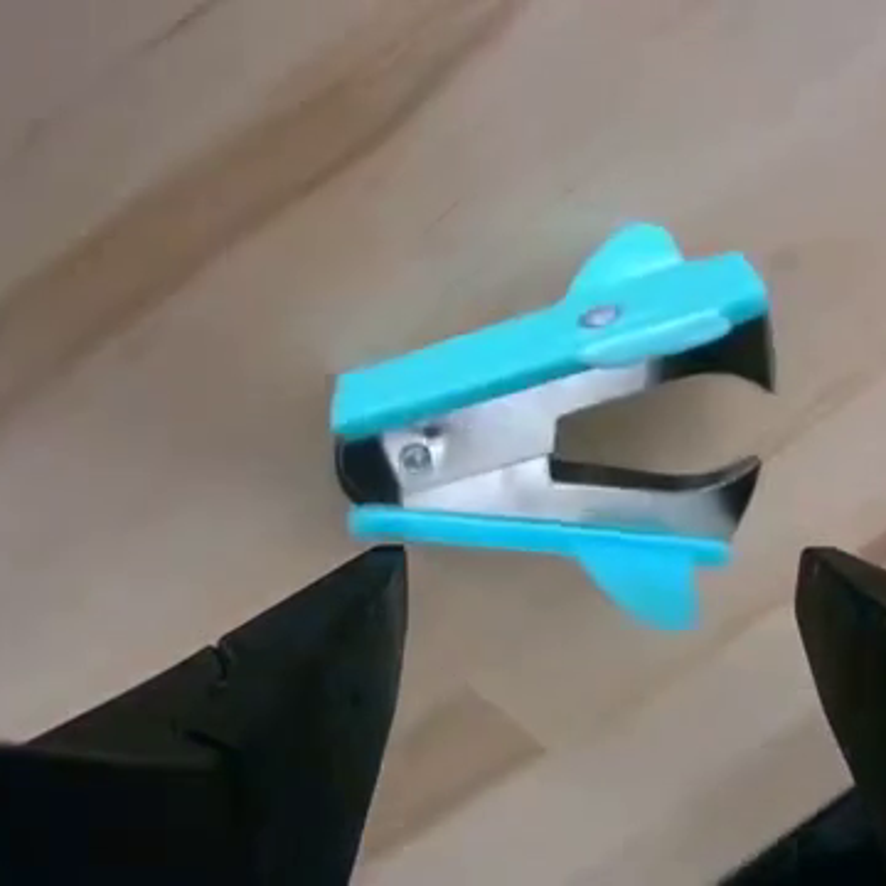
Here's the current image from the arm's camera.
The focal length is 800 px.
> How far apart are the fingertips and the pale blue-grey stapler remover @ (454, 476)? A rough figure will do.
Approximately 3 centimeters.
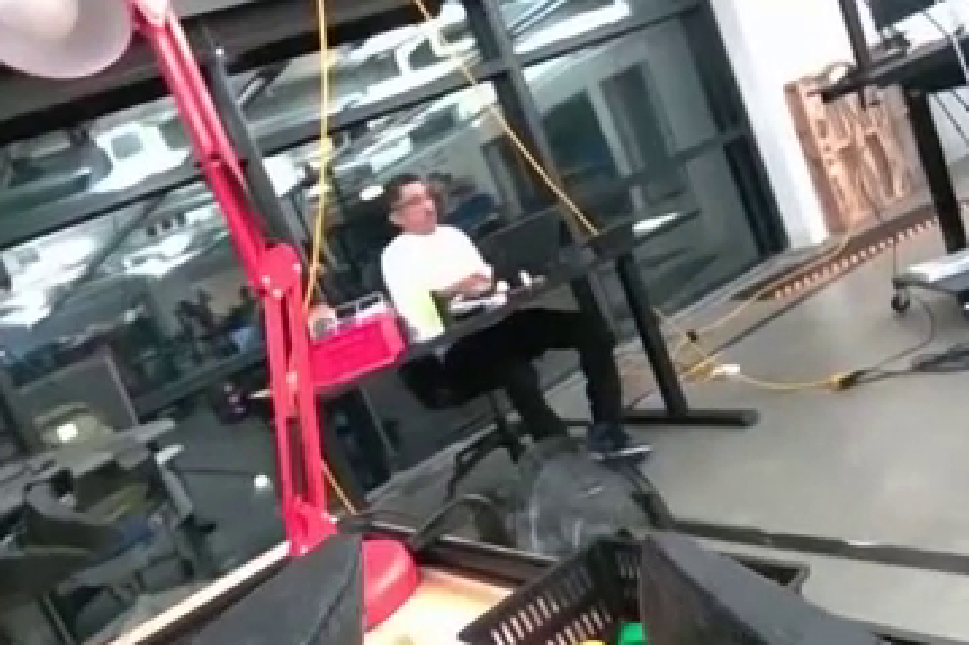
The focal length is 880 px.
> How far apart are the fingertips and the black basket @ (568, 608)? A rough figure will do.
Approximately 42 centimeters.
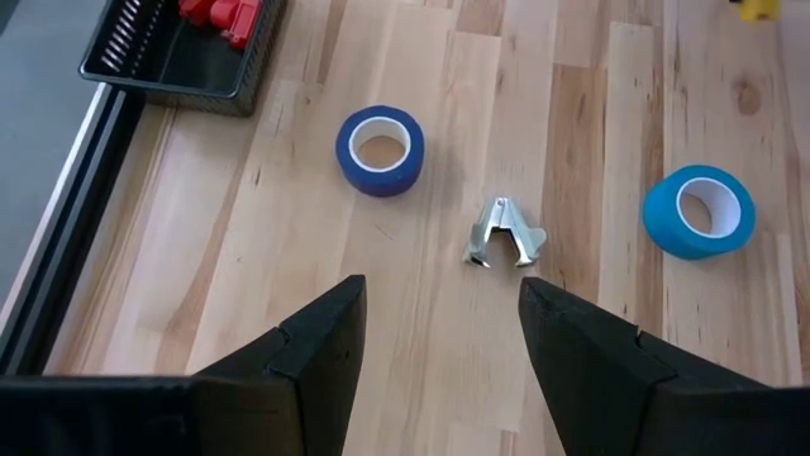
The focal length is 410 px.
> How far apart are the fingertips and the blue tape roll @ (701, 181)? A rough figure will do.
Approximately 26 centimeters.
